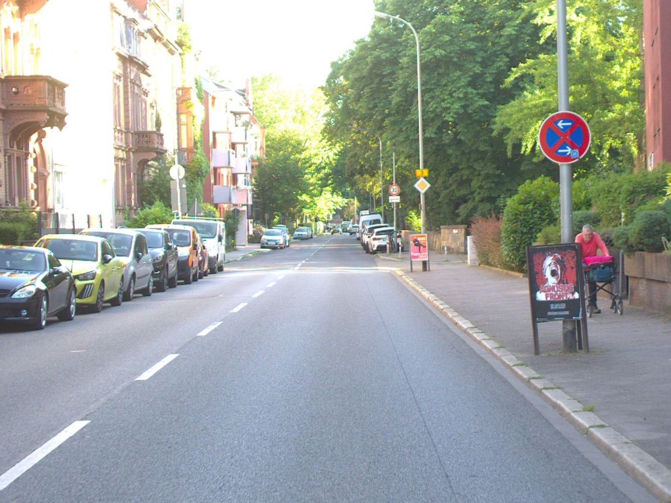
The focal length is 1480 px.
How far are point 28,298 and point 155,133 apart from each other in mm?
48586

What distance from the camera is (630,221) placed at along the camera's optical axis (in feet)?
91.4

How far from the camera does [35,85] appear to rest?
43958 millimetres

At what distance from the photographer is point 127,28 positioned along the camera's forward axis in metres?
67.3

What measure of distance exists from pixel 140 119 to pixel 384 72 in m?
13.6

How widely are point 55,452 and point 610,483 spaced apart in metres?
3.76

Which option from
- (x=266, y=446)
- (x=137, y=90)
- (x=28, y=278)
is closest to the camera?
(x=266, y=446)

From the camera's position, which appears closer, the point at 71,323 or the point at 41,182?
the point at 71,323

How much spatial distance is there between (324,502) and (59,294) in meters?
16.2

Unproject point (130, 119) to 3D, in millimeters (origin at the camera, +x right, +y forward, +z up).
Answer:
(-9412, 68116, 6011)

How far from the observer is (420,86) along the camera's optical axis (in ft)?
237

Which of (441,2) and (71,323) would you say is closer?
(71,323)

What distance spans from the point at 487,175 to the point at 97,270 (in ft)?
159

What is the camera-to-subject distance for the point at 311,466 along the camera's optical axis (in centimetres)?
950

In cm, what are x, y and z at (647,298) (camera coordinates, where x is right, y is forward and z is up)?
(516, 2448, -77)

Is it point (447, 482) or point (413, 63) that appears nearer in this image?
point (447, 482)

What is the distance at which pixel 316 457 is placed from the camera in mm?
9808

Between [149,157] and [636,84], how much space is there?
2412 cm

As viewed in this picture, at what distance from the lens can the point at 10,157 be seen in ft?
141

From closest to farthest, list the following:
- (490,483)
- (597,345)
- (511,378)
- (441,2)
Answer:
(490,483)
(511,378)
(597,345)
(441,2)

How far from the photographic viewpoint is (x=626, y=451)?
980cm

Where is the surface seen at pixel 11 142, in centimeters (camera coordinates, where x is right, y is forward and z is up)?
(-941, 4311, 313)

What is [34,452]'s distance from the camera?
33.1 feet
